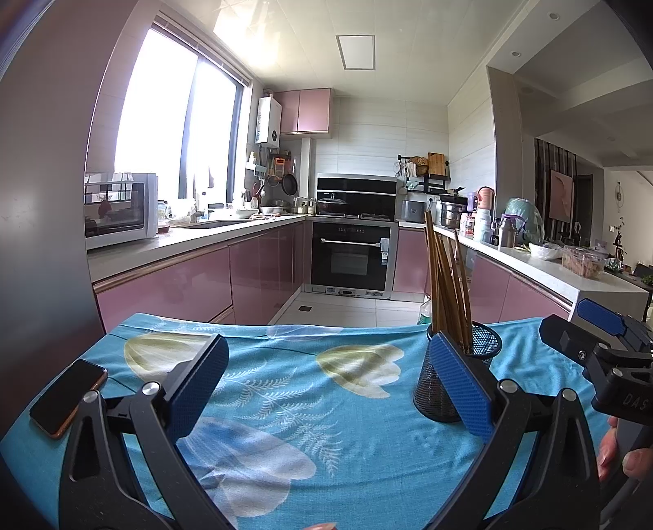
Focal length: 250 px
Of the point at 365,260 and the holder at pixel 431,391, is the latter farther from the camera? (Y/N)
N
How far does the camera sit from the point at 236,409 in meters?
0.23 m
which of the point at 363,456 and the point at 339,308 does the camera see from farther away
The point at 339,308
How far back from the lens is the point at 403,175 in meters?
2.66 m
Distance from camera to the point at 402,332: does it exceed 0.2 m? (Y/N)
Y
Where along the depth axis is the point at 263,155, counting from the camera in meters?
2.48 m
